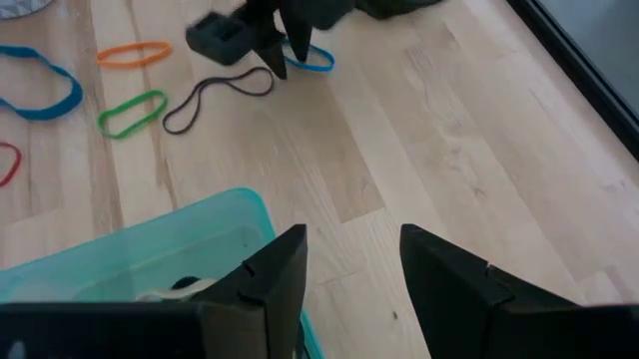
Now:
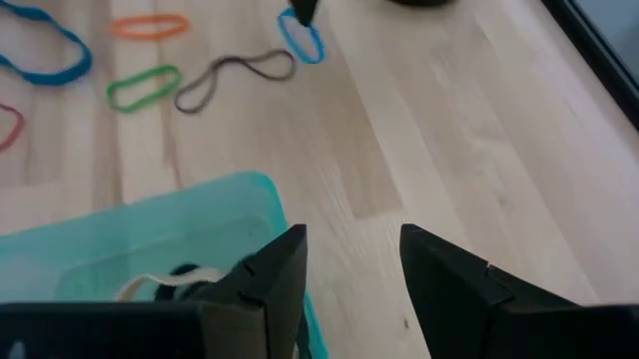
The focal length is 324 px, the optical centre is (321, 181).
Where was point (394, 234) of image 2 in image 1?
[380, 234]
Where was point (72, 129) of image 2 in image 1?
[68, 159]
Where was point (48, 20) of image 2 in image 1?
[37, 57]
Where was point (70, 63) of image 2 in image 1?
[62, 97]
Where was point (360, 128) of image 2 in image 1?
[341, 135]
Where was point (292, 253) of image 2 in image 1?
on the gripper
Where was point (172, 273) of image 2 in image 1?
[173, 288]
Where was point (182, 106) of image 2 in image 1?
[170, 128]
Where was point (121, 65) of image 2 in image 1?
[109, 93]
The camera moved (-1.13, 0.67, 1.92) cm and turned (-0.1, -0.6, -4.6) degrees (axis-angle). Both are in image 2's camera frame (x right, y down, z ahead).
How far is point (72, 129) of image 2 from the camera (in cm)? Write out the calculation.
Match in image 1: (68, 159)
Lens distortion: small
Corrected for the turn = (68, 159) rotated by (0.1, 0.6, 4.6) degrees = (76, 139)
Parallax in y = 139 - 129 = 10 px
Pixels from centre = 139 - 181 = -42 px
Depth = (focal length * move down - pixels from centre * move ahead) / parallax = (324 * 0.67 - (-42) * 1.92) / 10 = (217.08 - (-80.64)) / 10 = 297.72 / 10 = 29.8 cm
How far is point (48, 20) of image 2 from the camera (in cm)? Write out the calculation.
Match in image 1: (37, 57)
Lens distortion: small
Corrected for the turn = (37, 57) rotated by (0.1, 0.6, 4.6) degrees = (53, 35)
Parallax in y = 35 - 20 = 15 px
Pixels from centre = 35 - 181 = -146 px
Depth = (focal length * move down - pixels from centre * move ahead) / parallax = (324 * 0.67 - (-146) * 1.92) / 15 = (217.08 - (-280.32)) / 15 = 497.4 / 15 = 33.2 cm
